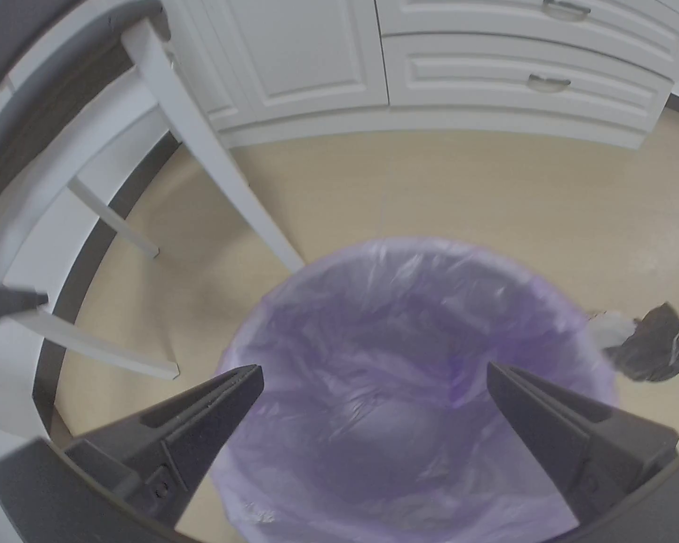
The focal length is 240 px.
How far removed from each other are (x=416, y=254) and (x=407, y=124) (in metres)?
0.599

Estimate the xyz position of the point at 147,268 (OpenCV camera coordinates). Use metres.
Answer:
(-0.550, 0.003, 0.607)

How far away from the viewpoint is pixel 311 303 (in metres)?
0.168

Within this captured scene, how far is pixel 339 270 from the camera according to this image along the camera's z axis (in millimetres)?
160

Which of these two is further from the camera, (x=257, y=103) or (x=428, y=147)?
(x=257, y=103)

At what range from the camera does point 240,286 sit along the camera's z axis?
1.597 feet

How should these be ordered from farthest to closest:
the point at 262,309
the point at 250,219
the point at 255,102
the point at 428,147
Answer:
the point at 255,102 → the point at 428,147 → the point at 250,219 → the point at 262,309

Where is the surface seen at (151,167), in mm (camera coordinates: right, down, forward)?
(-831, -423, 868)

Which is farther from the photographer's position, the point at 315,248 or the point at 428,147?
the point at 428,147

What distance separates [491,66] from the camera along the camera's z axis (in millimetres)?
366

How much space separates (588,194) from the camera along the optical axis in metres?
0.357

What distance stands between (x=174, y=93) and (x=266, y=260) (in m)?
0.366

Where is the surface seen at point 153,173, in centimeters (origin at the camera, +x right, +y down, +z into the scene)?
(-83.0, -40.3, 88.4)

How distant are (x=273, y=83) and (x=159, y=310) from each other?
640 millimetres

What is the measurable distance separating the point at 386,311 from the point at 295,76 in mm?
639

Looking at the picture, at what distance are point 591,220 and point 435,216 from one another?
343 mm

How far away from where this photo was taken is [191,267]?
55.5 centimetres

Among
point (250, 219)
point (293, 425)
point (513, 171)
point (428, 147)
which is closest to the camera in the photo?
point (293, 425)

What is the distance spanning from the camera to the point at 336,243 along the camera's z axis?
47.5 centimetres

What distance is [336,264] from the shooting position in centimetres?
16.0

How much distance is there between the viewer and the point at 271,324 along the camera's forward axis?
0.167 meters

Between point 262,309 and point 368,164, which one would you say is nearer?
point 262,309

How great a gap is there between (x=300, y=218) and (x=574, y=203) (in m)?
0.605
